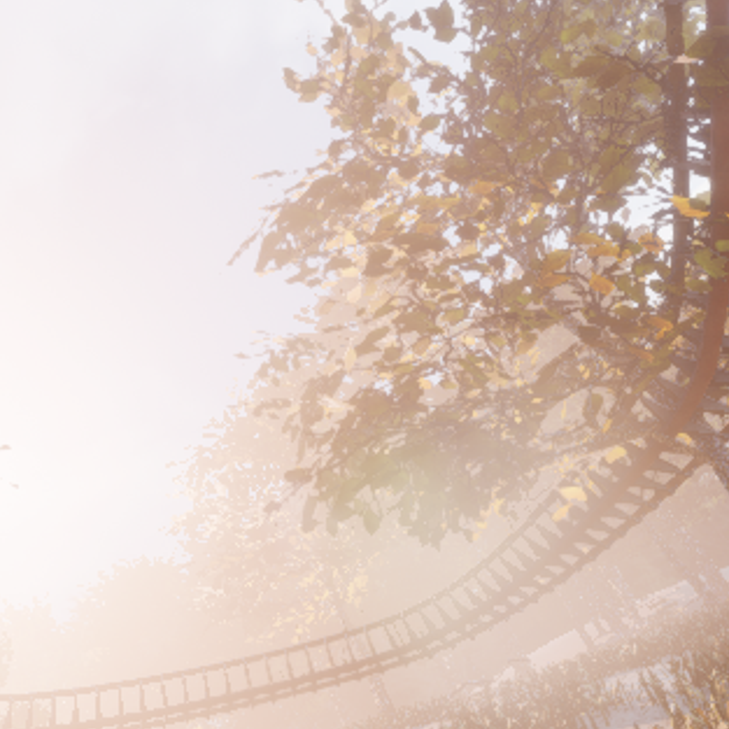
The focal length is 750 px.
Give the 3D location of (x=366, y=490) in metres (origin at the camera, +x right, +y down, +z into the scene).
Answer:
(-0.06, 8.36, 47.64)

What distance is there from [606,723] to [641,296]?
1442 cm

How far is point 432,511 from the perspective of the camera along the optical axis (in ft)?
61.8

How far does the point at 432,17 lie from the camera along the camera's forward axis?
17627mm

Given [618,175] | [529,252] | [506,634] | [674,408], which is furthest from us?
[506,634]

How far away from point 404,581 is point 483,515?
4084 cm

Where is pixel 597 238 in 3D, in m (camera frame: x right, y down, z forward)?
(3.95, -1.99, 14.85)

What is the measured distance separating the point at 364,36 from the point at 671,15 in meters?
11.2

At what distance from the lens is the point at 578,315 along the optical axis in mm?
72831

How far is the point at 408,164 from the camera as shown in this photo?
18.5 m

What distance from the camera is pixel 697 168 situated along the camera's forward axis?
15.1 m

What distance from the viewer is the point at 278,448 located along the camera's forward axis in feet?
165

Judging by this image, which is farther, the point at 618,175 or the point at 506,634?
the point at 506,634

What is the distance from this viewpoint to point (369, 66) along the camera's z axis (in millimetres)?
17047

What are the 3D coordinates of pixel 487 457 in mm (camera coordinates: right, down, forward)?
(2493, 2139, 16376)

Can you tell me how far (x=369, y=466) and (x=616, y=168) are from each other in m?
6.98

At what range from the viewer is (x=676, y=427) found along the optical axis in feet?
59.1

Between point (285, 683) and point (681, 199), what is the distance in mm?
23014

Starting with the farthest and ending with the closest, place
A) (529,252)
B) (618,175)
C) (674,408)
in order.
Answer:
(529,252)
(674,408)
(618,175)

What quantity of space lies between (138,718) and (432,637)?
479 inches

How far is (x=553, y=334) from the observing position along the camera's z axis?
67.7 metres

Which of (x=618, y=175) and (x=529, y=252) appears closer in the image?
(x=618, y=175)
